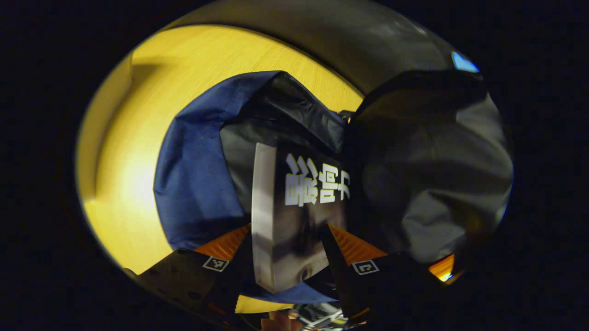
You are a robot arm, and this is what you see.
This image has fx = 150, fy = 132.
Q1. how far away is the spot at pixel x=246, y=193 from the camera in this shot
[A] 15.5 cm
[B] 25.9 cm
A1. [A]

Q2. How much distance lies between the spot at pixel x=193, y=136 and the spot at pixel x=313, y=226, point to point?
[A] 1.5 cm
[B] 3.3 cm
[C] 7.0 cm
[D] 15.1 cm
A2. [D]

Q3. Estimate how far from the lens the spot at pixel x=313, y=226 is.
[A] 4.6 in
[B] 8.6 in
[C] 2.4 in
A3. [A]

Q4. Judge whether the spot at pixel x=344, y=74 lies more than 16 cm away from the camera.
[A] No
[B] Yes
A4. [B]

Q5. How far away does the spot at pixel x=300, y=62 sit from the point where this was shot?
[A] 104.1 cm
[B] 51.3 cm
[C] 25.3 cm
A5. [C]

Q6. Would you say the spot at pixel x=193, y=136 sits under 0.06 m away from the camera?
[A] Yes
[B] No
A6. [B]

